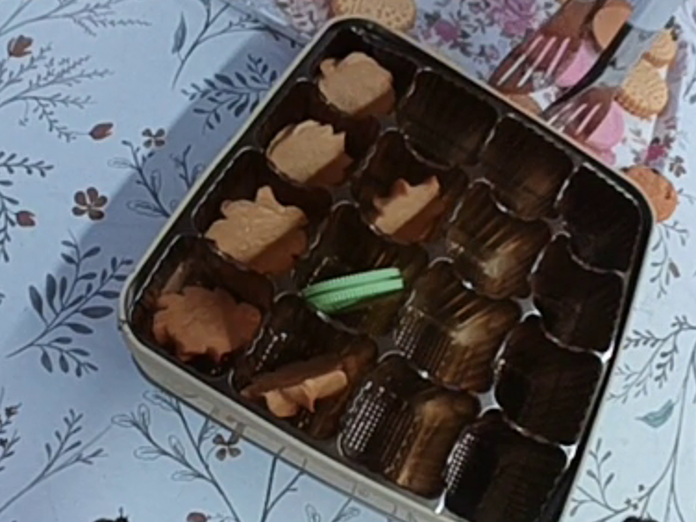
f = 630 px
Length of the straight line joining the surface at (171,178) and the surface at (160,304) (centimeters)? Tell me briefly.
Looks like 7.9 cm.
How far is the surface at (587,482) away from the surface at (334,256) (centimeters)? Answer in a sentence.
That's roughly 16.6 cm.
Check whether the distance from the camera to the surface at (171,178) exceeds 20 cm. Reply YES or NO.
YES.
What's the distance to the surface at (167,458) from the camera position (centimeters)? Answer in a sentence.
The surface at (167,458) sits about 24.3 cm away.
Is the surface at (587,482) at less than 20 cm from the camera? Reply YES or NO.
NO.
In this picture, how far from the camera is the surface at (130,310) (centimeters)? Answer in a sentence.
That's 20.9 cm.
